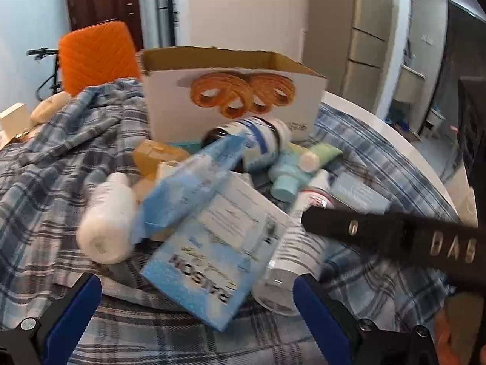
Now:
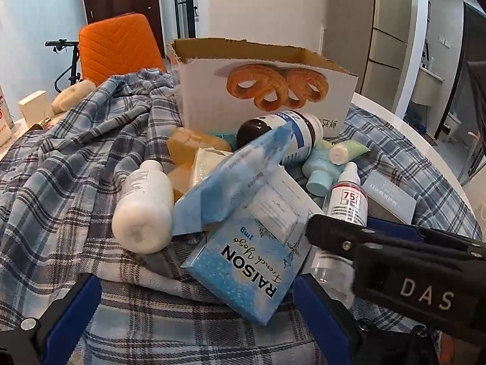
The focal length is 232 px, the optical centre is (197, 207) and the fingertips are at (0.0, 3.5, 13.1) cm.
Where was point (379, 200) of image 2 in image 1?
[347, 202]
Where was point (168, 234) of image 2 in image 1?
[129, 245]
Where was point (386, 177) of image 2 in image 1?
[358, 177]
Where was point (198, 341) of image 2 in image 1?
[160, 345]
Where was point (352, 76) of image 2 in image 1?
[321, 78]
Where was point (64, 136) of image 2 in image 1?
[39, 149]
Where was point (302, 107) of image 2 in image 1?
[269, 112]
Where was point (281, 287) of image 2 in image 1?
[236, 293]
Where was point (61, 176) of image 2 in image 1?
[36, 190]
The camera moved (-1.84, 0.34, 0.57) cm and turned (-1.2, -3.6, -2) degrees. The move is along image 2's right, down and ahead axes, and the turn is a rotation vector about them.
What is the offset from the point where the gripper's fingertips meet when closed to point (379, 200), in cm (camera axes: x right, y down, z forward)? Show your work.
Match in image 1: (347, 202)
Lens distortion: too large to triangulate
Depth by eye: about 16.3 cm
Right of the camera: about 16.5 cm
Down from the camera: about -0.6 cm
From the fingertips = (right, down, depth) - fingertips = (16.5, -0.6, 16.3) - (0.0, 3.5, 13.1) = (16.5, -4.1, 3.2) cm
Between the fingers? no
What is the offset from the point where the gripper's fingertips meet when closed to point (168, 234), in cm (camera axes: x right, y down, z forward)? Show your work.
Match in image 1: (129, 245)
Lens distortion: too large to triangulate
Depth by eye: about 13.8 cm
Right of the camera = (x - centre x) * depth / focal length = (168 - 197) * 13.8 / 232 = -1.7 cm
Down from the camera = (y - centre y) * depth / focal length = (234 - 207) * 13.8 / 232 = 1.6 cm
From the fingertips = (right, down, depth) - fingertips = (-1.7, 1.6, 13.8) - (0.0, 3.5, 13.1) = (-1.7, -1.9, 0.7) cm
Between the fingers? maybe
